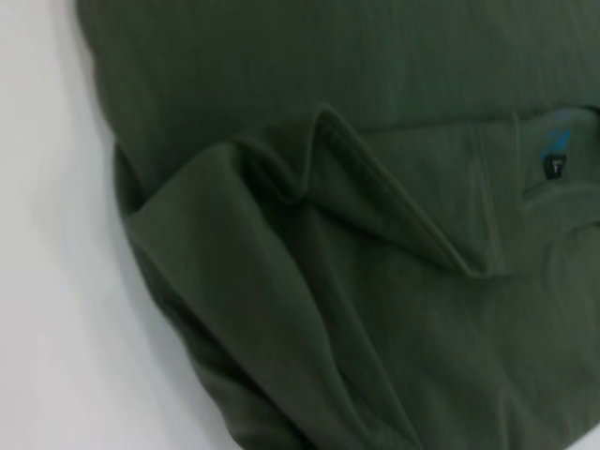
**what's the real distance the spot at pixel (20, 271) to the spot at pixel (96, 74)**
8.4 cm

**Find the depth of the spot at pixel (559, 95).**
38.5 cm

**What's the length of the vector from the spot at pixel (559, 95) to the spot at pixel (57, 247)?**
33.1 cm

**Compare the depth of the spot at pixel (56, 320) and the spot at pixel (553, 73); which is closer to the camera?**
the spot at pixel (56, 320)

